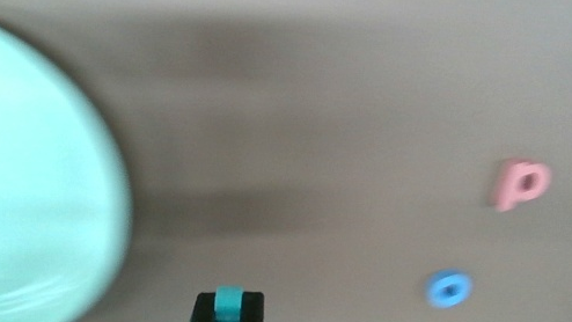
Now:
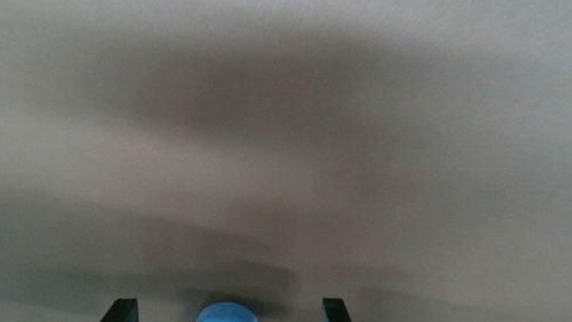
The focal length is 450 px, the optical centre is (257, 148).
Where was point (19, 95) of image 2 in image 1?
[340, 181]
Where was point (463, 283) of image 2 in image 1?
out of view
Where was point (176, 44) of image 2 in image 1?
[425, 139]
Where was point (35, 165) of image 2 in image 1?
[346, 215]
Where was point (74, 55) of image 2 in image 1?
[371, 154]
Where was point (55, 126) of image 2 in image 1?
[358, 193]
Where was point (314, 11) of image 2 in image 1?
[495, 110]
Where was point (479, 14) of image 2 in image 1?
out of view
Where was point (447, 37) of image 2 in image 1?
[562, 109]
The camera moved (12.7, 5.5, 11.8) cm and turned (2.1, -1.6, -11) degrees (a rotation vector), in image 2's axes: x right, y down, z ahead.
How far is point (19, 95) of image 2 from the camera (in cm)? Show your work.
Same point in image 1: (340, 181)
Lens distortion: small
With the camera's turn undone = (340, 181) rotated by (-2.1, 1.6, 11) degrees = (344, 214)
Parallax in x = 344 - 19 = 325 px
Pixels from centre = 344 - 257 = 87 px
Depth = (focal length · move right - pixels from centre · move ahead) / parallax = (450 · 12.7 - 87 · 11.8) / 325 = (5715 - 1026.6) / 325 = 4688.4 / 325 = 14.4 cm
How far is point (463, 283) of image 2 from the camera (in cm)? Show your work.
Same point in image 1: out of view, so can't triangulate
Estimated depth ≈ 16.3 cm
